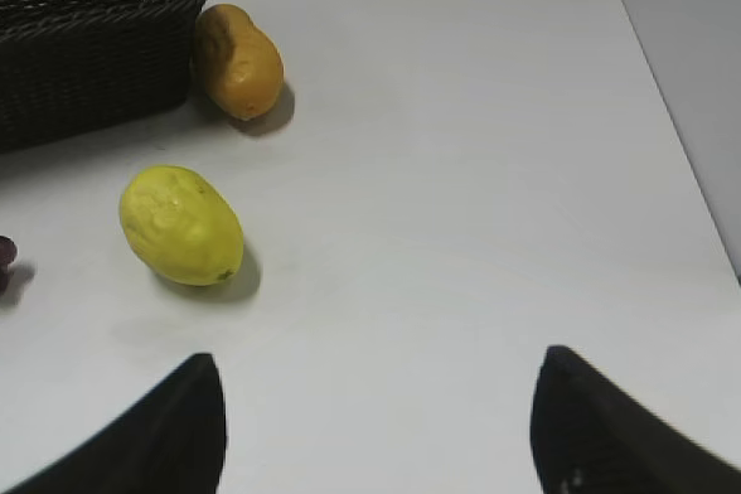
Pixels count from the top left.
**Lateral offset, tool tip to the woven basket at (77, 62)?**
Left 21.3 centimetres.

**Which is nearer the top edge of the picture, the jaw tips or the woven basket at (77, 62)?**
The woven basket at (77, 62).

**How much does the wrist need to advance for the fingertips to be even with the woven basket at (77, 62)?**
37.8 centimetres.

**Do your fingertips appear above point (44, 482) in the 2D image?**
Yes.

